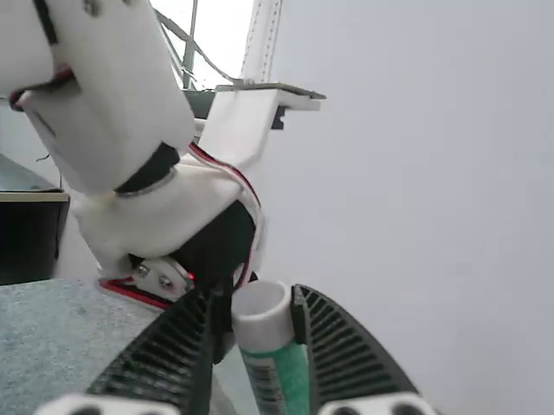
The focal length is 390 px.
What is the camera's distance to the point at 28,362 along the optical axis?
40.2 cm

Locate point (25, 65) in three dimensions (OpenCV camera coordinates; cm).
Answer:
(-5.6, -3.1, 8.4)

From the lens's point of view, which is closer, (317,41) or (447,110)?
(447,110)

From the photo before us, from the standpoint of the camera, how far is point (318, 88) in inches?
20.60

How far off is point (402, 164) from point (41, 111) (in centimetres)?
39.8

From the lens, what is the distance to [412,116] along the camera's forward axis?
443 mm

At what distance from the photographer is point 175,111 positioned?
0.374ft

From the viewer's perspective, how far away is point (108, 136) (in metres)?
0.106

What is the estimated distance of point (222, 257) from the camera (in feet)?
0.449

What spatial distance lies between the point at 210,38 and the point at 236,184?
82.8 centimetres

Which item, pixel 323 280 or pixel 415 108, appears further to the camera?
pixel 323 280

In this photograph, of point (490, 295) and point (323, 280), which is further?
point (323, 280)

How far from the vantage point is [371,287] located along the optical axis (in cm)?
48.4

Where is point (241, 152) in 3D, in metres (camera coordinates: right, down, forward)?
(-0.017, -0.021, 0.151)

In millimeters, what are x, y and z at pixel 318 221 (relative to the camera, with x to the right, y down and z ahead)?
(44, 19, 532)

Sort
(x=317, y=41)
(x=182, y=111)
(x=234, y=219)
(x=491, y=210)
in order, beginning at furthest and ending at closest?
(x=317, y=41)
(x=491, y=210)
(x=234, y=219)
(x=182, y=111)

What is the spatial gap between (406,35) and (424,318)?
323 millimetres

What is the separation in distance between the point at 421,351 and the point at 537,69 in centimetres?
31.6

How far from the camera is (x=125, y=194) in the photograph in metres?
0.129

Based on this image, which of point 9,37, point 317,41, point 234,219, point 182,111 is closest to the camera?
point 9,37

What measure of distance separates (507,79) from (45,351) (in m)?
0.555

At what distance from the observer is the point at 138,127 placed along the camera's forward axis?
10.7cm

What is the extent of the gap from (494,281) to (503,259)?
0.95 inches
